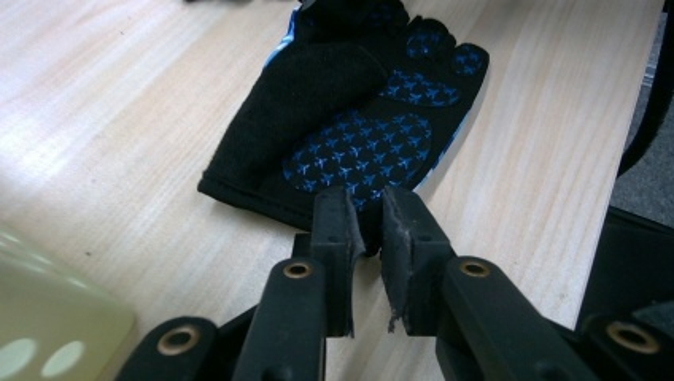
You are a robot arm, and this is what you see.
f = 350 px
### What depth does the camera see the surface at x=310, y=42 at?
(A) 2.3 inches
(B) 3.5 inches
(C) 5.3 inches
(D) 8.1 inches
(C) 5.3 inches

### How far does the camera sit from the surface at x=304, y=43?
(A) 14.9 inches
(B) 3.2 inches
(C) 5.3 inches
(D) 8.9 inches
(C) 5.3 inches

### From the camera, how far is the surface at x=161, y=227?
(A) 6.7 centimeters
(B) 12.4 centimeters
(B) 12.4 centimeters

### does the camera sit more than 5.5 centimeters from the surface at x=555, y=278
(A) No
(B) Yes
(B) Yes

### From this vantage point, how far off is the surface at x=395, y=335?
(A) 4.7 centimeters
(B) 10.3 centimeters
(B) 10.3 centimeters

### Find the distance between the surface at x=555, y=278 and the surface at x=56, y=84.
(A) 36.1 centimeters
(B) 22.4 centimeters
(B) 22.4 centimeters

